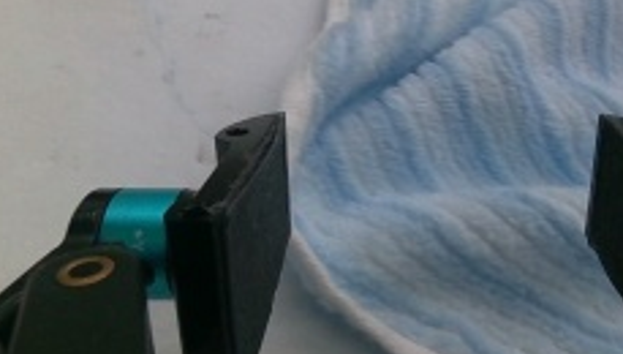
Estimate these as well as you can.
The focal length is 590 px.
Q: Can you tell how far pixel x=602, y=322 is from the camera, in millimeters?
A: The camera is 125 mm from pixel x=602, y=322.
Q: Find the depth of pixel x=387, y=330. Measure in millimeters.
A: Maybe 121 mm.
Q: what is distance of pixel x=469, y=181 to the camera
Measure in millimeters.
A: The camera is 156 mm from pixel x=469, y=181.
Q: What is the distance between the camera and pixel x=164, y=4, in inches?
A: It's 7.6 in away.
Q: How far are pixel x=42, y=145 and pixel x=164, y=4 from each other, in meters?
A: Straight line: 0.062 m.
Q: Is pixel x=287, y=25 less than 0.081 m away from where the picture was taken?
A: no
